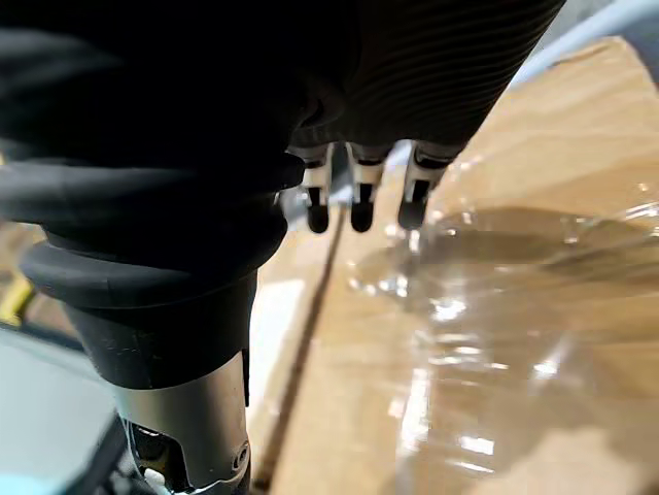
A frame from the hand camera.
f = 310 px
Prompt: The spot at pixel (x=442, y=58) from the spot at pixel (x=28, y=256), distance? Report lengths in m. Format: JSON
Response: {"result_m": 0.087}

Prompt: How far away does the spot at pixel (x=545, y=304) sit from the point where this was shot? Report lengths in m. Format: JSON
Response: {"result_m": 0.110}

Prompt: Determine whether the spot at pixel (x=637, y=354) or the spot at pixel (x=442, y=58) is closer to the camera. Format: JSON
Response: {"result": "spot at pixel (x=442, y=58)"}

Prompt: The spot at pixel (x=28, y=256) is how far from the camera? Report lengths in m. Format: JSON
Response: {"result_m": 0.054}

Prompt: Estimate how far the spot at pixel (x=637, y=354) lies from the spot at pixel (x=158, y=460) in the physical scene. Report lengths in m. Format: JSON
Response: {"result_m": 0.129}

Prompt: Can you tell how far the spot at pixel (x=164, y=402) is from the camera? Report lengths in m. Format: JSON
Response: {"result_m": 0.069}

